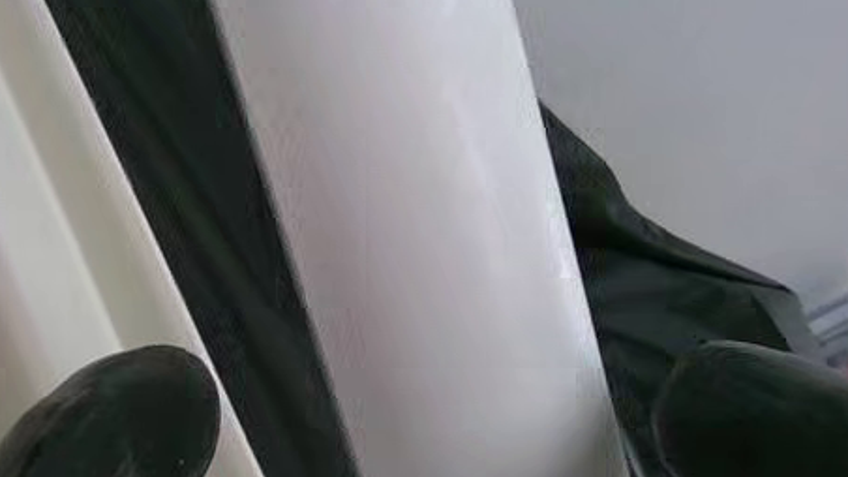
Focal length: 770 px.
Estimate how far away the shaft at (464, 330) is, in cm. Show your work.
Real span ≈ 3.1 cm
Endpoints: (329, 373), (581, 294)
Apparent span = √((581 − 329)² + (373 − 294)²) = 264 px
Distance = focal length × real span ÷ apparent span = 770 × 3.1 ÷ 264 = 9.0 cm
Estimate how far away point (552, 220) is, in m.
0.089
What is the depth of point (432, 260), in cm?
8.3
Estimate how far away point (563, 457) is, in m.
0.086
